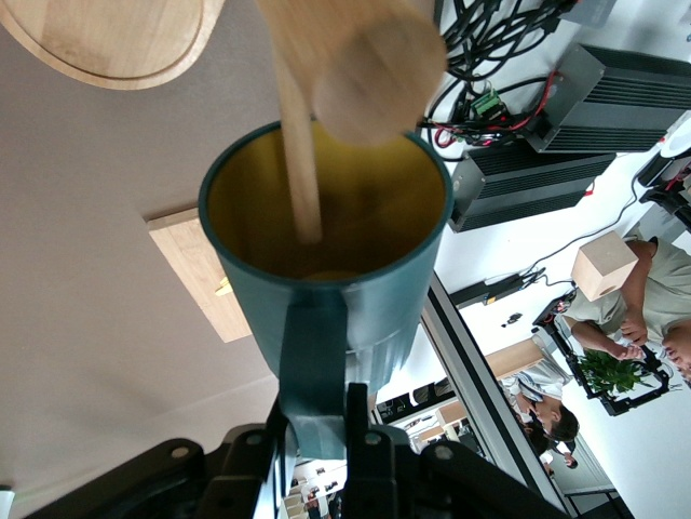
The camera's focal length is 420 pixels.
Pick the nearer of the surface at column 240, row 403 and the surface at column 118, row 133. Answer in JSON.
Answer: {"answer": "surface at column 118, row 133"}
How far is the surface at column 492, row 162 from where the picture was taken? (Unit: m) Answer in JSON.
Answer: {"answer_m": 0.565}
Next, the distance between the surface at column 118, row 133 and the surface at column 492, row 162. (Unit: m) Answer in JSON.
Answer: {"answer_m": 0.446}
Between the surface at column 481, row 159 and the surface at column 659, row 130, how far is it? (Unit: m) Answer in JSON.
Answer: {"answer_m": 0.281}
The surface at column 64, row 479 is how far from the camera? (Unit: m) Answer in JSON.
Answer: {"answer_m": 1.038}
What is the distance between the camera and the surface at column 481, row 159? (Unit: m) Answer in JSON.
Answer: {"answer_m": 0.566}
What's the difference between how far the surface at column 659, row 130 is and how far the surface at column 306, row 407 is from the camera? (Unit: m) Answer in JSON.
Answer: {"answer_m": 0.493}
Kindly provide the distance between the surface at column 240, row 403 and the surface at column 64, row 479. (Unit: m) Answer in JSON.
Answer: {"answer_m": 0.472}
